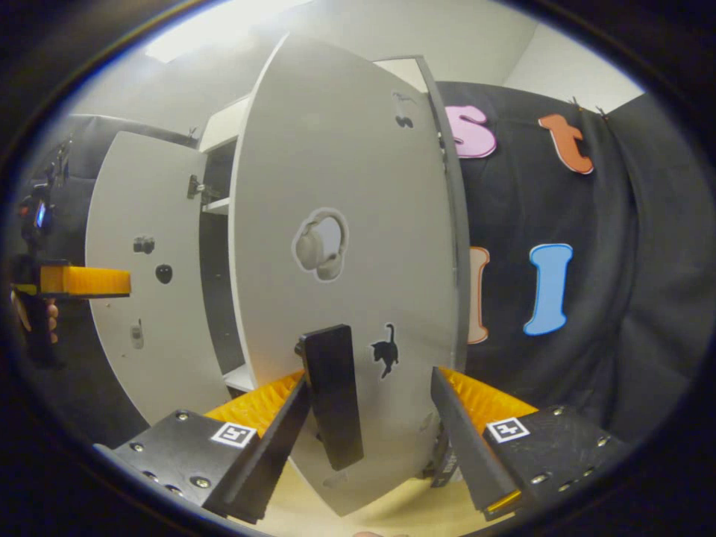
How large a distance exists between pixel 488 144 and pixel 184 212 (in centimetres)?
73.8

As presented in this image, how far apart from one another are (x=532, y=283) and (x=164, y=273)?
82.1cm

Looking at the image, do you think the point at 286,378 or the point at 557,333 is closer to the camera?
the point at 286,378

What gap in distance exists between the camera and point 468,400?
0.322 ft

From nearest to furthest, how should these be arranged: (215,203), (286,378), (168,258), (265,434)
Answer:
(265,434) < (286,378) < (168,258) < (215,203)

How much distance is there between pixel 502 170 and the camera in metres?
0.48

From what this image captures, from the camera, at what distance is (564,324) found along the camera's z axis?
0.47m

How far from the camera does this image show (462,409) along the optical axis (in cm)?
8.8

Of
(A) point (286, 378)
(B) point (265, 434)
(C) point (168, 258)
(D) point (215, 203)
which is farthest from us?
(D) point (215, 203)

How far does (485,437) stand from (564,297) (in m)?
0.65

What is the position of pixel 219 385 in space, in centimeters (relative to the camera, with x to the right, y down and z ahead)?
(-32.4, 30.1, 42.5)

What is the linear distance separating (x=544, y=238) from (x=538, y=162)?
0.24 m

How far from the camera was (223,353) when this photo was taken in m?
0.47

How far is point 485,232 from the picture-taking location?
51.7 cm

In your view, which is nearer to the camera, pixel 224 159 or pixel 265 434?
pixel 265 434

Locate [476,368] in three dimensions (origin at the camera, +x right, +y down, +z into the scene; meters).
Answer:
(0.339, 0.324, 0.572)

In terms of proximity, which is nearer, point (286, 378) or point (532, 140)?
point (286, 378)

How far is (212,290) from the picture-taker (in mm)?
466

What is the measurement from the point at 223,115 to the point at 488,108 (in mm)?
717

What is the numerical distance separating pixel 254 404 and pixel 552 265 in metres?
0.67

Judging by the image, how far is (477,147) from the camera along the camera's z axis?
490mm

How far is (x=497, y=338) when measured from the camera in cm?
54.4

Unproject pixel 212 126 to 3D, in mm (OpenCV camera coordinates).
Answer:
(-356, -389, 399)
